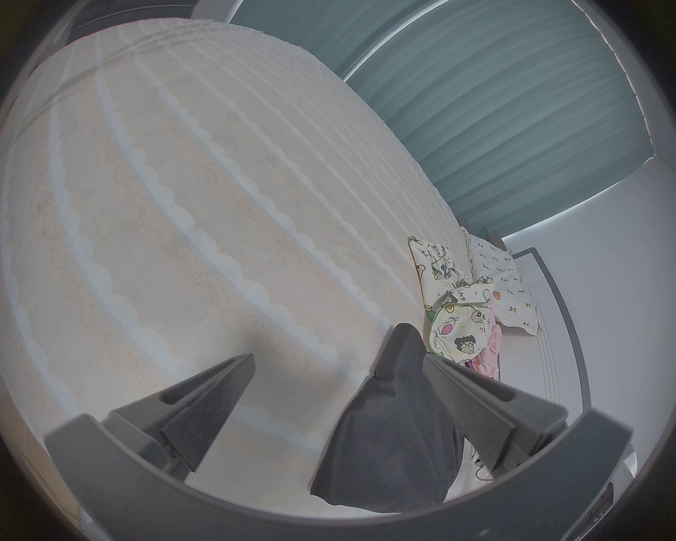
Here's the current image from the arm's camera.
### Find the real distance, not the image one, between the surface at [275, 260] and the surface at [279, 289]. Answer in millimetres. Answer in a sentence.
A straight line from the surface at [275, 260] to the surface at [279, 289] would be 27 mm long.

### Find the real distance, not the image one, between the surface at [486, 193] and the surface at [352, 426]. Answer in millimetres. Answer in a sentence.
A straight line from the surface at [486, 193] to the surface at [352, 426] would be 1727 mm long.

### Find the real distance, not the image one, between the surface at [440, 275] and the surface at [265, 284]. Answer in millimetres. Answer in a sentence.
A straight line from the surface at [440, 275] to the surface at [265, 284] would be 353 mm long.

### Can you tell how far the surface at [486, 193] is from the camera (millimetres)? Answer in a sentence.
The distance from the camera to the surface at [486, 193] is 1144 mm.

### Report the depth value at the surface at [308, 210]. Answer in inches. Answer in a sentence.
The surface at [308, 210] sits 8.2 in from the camera.

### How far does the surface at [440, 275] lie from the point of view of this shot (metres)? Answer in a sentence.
The surface at [440, 275] lies at roughly 0.360 m from the camera.

